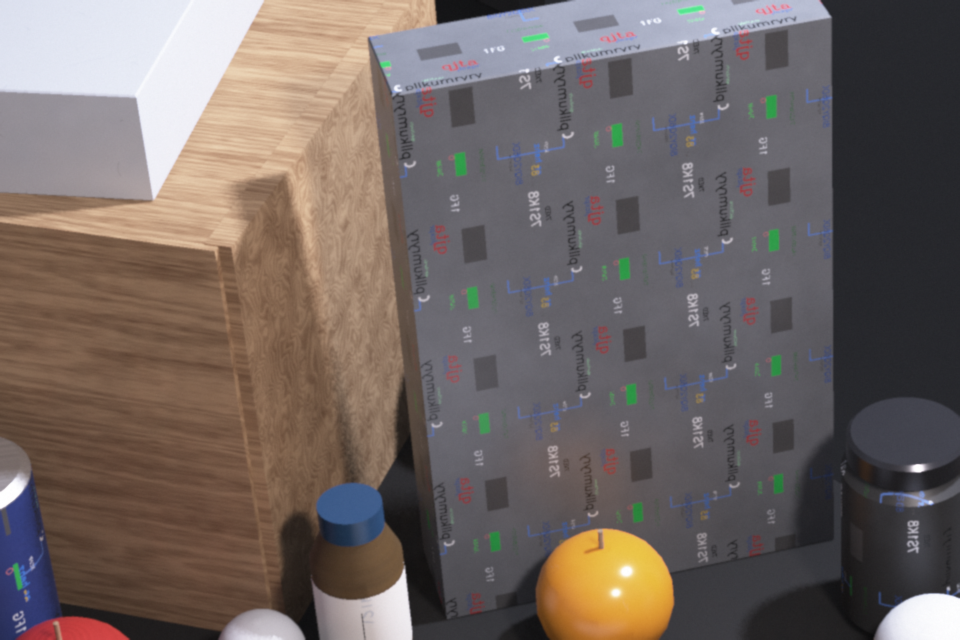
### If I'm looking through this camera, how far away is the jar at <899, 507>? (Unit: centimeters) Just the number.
129

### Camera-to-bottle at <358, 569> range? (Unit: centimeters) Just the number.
130

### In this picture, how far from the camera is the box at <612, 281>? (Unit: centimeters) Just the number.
129

